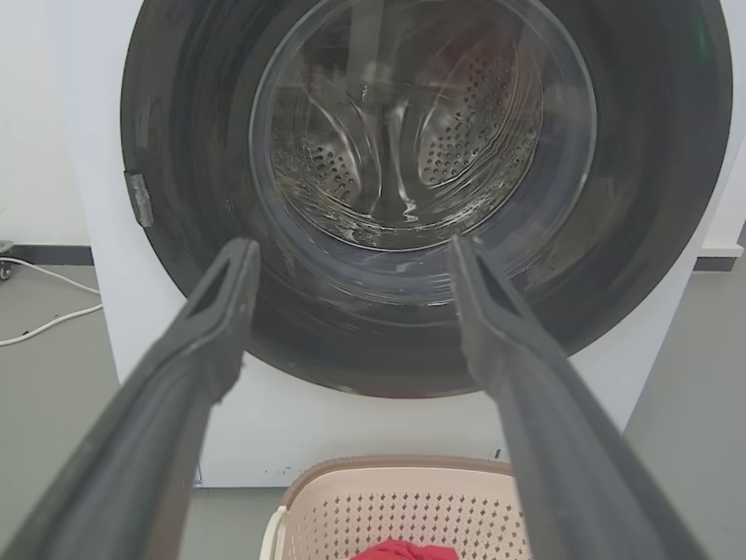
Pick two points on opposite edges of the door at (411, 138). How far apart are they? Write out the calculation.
Physical span: about 48.8 cm
Opposite edges: (121, 138), (726, 138)
Span in the image = 726 - 121 = 605 px
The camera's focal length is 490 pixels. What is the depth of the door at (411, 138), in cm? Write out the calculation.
Depth = focal length * physical span / span in the image = 490 * 48.8 / 605 = 39.5 cm
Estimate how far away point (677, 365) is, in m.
0.916
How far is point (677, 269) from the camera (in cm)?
50.0
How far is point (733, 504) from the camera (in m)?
0.660
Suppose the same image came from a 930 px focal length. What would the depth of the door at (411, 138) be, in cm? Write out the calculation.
Depth = focal length * physical span / span in the image = 930 * 48.8 / 605 = 75.0 cm
